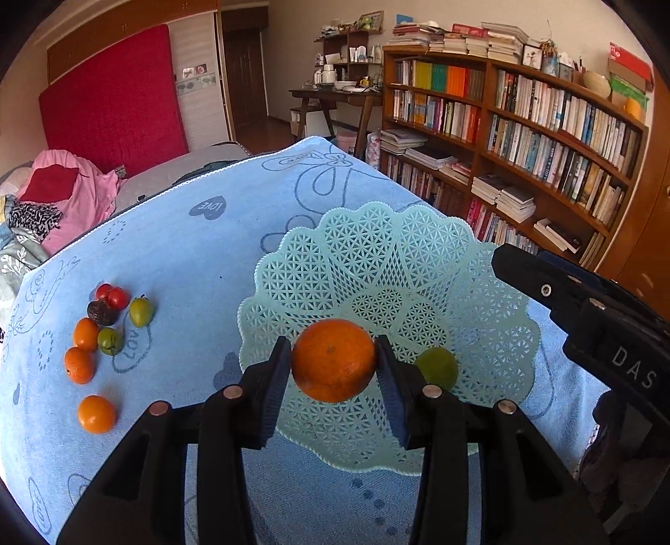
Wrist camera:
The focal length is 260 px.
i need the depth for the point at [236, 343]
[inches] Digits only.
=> 8.3
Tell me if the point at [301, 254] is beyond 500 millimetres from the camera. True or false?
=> false
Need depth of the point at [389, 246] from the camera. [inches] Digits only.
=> 9.4
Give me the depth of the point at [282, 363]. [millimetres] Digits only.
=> 101
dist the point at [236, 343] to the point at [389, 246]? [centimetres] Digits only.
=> 16.6
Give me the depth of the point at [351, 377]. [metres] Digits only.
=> 0.100
